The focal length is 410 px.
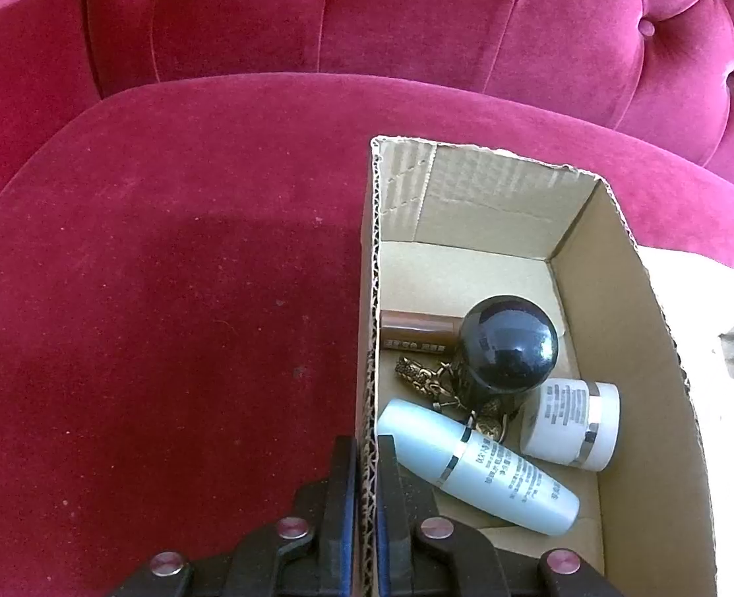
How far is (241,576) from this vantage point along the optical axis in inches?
2.27

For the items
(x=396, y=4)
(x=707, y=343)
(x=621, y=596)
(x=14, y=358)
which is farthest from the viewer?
(x=396, y=4)

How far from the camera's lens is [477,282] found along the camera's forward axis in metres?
0.204

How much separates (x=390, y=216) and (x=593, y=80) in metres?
0.359

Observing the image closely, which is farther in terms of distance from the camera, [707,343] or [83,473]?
[707,343]

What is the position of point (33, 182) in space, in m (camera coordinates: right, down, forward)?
(-0.276, -0.107, 0.244)

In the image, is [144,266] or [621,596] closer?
[621,596]

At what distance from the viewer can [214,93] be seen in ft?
1.078

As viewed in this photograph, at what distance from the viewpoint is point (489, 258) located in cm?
21.4

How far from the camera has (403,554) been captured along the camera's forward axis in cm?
6.5

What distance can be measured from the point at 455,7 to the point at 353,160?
0.229m

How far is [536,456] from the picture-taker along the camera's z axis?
0.141 meters

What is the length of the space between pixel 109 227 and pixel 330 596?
0.238 metres

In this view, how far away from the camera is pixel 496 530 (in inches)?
5.22

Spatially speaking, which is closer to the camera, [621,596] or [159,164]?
[621,596]

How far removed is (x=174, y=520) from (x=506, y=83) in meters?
0.467

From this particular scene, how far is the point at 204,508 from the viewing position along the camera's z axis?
0.129 meters

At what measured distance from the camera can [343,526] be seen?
74mm

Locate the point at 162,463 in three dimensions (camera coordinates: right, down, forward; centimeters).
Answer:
(-8.2, 6.4, 13.7)

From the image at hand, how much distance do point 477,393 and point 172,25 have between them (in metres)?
0.451

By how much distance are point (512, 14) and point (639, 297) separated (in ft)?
1.124

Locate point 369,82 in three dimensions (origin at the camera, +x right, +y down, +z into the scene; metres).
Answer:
(0.003, -0.211, 0.356)

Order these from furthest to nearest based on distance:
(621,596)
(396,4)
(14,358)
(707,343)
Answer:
(396,4)
(707,343)
(14,358)
(621,596)
